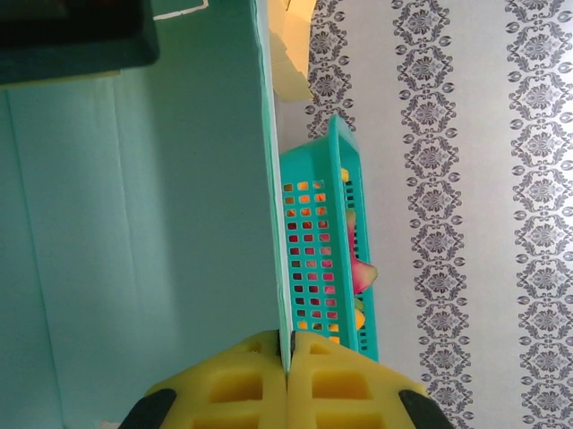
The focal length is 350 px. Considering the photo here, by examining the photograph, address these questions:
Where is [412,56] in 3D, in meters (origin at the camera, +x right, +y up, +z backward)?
(0.169, 0.218, -0.471)

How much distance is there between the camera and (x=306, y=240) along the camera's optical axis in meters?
0.288

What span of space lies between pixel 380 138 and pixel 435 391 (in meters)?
0.388

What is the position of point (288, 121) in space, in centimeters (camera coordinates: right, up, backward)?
(0.3, 14.5, -52.3)

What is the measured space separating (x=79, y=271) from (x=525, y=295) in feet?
1.764

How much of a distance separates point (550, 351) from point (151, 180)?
0.573m

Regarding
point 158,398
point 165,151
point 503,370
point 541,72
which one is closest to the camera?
point 158,398

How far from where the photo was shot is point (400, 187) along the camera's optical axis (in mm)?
499

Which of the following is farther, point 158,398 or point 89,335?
point 89,335

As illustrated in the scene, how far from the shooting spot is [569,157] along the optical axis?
0.442m

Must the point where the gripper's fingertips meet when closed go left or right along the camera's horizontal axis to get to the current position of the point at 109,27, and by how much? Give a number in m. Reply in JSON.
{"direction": "left", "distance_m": 0.023}

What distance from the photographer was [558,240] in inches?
18.06

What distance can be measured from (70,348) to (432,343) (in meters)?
0.499

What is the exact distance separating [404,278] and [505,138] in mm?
232

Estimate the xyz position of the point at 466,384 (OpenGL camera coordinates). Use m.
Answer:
(0.266, -0.246, -0.515)

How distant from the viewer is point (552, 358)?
48.0cm

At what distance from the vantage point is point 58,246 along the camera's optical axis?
0.146 metres

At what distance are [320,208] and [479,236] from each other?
0.318m

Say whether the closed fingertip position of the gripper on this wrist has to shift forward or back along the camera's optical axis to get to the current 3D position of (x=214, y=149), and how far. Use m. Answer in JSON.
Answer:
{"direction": "forward", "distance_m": 0.046}

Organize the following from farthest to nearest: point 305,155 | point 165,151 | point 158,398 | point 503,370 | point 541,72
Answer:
point 503,370, point 541,72, point 305,155, point 165,151, point 158,398

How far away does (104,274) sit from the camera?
0.149 meters

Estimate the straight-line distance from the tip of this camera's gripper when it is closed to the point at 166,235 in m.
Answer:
0.078

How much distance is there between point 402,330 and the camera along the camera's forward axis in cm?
52.8

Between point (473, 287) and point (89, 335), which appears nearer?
point (89, 335)

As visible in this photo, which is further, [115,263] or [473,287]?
[473,287]

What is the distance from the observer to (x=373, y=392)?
0.063m

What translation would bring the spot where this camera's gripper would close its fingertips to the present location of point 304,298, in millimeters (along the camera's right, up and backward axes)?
(14, -31, -198)
